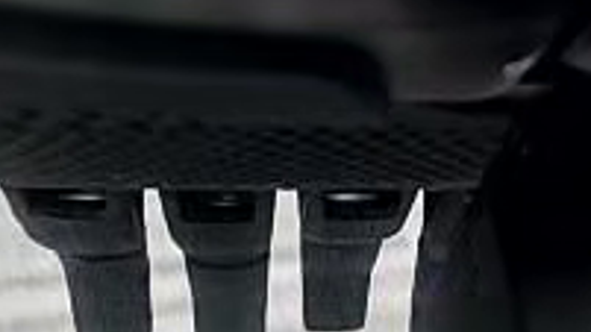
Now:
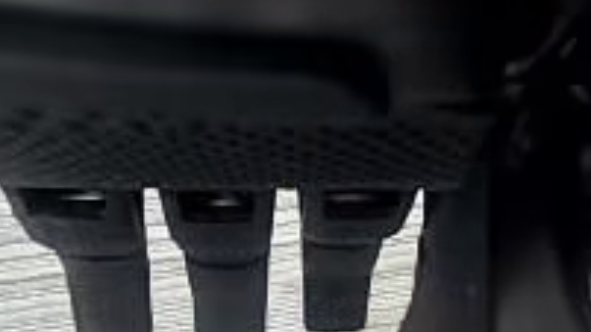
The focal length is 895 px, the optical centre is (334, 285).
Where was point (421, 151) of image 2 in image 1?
on the gripper
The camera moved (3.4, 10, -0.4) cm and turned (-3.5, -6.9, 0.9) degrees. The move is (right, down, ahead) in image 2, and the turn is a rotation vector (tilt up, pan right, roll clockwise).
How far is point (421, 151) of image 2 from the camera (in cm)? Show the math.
Match in image 1: it moves with the camera, so can't triangulate
Depth by eye ~ 8.0 cm
